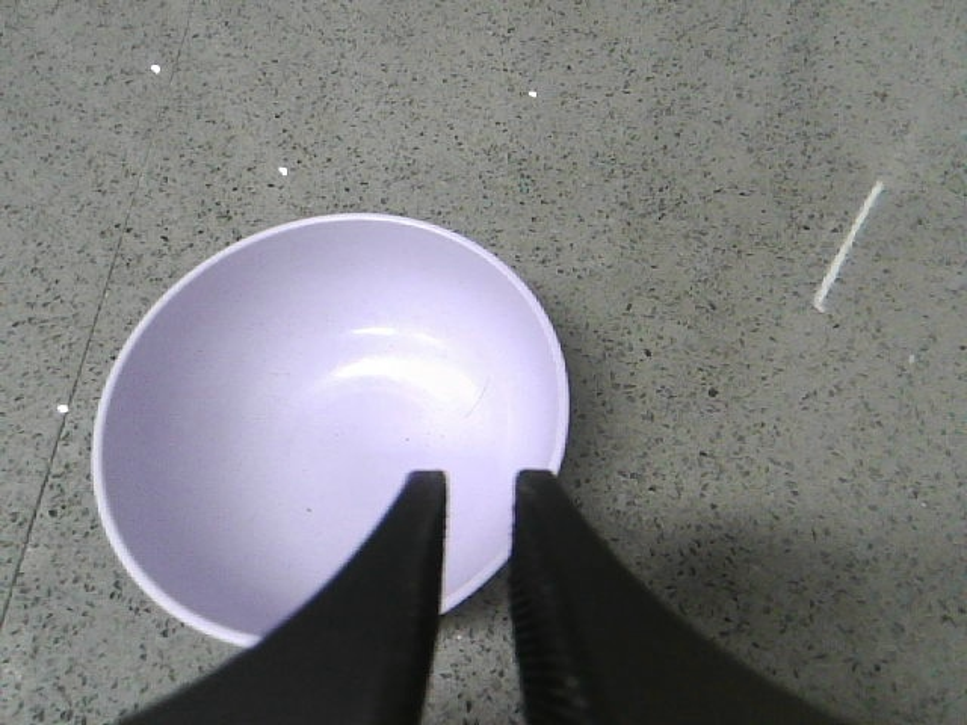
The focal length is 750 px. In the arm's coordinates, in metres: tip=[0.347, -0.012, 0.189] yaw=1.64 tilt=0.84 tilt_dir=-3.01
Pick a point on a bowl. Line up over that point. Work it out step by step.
Bowl: at (343, 354)
Going straight down, the gripper lands at: (495, 593)
Offset right in the picture ≈ -0.055 m
Offset up in the picture ≈ 0.087 m
Picture right, in the arm's axes = (cos(yaw), sin(yaw)) = (cos(1.64), sin(1.64)) = (-0.069, 0.998)
Picture up, in the arm's axes = (-sin(yaw), cos(yaw)) = (-0.998, -0.069)
Move = offset right · picture right + offset up · picture up = -0.055 · (-0.069, 0.998) + 0.087 · (-0.998, -0.069) = (-0.083, -0.061) m
New position = tip + move = (0.347, -0.012) + (-0.083, -0.061) = (0.264, -0.073) m
Distance to move = √((-0.083)² + (-0.061)²) = 0.103 m
Lined up before the move (within 0.02 m)? 0.103 ≥ 0.02, so no
